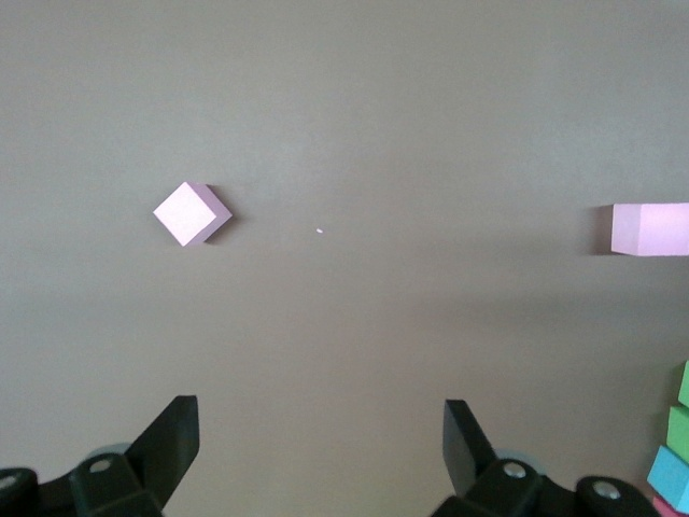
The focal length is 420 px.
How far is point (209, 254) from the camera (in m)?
0.606
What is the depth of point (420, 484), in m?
0.637
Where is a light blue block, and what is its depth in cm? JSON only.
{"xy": [669, 476], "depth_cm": 57.5}
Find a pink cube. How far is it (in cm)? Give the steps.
Pixel: (192, 212)
Endpoints: (171, 232), (214, 194)
Apparent span = sqrt((214 - 171)^2 + (232 - 194)^2) = 57 px
Physical span ≈ 7.7 cm
Distance from the camera = focal length * physical span / apparent span = 420 * 7.7 / 57 = 56.7 cm
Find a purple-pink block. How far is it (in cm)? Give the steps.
Pixel: (649, 228)
Endpoints: (650, 204), (650, 255)
Apparent span = 255 - 204 = 51 px
Physical span ≈ 6.2 cm
Distance from the camera = focal length * physical span / apparent span = 420 * 6.2 / 51 = 51.1 cm
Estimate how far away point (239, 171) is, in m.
0.583
